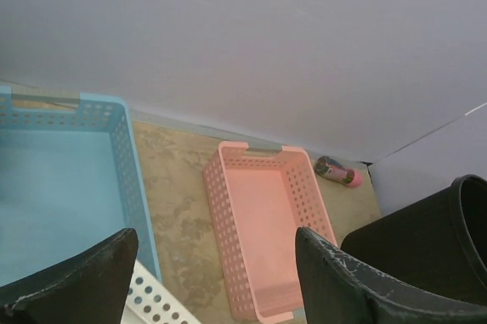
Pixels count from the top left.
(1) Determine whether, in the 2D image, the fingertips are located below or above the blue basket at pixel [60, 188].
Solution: below
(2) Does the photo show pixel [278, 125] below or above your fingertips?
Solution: above
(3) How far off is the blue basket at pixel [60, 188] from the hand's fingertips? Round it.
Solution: 40 centimeters
